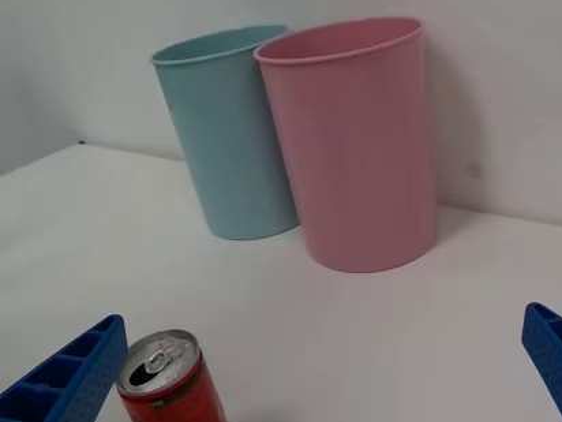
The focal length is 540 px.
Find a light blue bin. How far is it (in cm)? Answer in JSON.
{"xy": [231, 131], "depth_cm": 57.6}
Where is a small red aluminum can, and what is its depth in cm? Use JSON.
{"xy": [176, 418], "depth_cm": 31.0}
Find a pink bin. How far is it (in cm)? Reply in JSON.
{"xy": [355, 142], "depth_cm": 47.6}
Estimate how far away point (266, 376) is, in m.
0.433
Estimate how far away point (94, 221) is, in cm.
76.0
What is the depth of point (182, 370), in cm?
31.1
